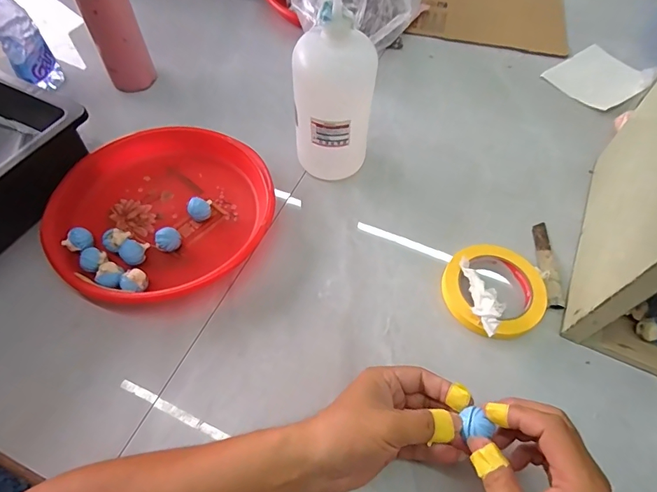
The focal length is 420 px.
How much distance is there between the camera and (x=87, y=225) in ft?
1.658

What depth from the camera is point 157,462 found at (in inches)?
12.77

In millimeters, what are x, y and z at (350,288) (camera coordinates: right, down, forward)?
(25, 49, 475)

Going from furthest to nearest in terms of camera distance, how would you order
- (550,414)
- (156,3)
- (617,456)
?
(156,3)
(617,456)
(550,414)

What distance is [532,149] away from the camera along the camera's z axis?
1.951ft

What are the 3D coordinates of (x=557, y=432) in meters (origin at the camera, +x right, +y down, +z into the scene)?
(0.159, 0.130, 0.292)

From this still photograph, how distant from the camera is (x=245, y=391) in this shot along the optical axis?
1.351 ft

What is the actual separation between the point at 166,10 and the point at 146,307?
54.2 cm

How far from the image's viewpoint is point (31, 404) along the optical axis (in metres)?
0.411

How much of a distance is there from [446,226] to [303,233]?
17.9cm

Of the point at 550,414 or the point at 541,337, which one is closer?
the point at 550,414

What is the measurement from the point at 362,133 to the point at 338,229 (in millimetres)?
122

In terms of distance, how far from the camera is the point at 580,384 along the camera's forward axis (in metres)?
0.418

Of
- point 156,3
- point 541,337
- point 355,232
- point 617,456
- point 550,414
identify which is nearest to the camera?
point 550,414

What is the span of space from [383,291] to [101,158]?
0.390 metres

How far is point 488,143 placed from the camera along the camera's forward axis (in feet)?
1.969

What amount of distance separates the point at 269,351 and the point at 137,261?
183 mm

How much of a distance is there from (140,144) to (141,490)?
40.5 centimetres

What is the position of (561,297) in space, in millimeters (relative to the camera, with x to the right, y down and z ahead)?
(257, 57, 463)

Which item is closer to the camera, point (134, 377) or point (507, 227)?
point (134, 377)

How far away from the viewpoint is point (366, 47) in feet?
1.455

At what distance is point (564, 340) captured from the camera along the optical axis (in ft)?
1.448
